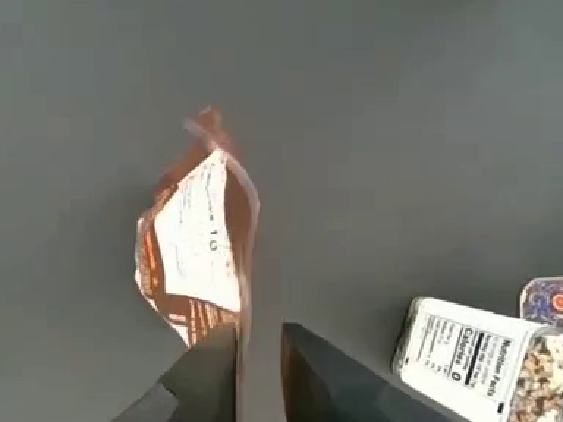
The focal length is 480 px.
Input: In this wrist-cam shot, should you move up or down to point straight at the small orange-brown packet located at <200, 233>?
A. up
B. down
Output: A
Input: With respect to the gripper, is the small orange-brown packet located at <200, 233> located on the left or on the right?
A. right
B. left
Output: B
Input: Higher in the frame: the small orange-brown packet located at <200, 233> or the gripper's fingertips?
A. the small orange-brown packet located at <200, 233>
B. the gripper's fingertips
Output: A
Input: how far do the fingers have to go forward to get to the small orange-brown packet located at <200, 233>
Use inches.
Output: 0.7 inches
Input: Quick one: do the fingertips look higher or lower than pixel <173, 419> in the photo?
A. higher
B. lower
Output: A
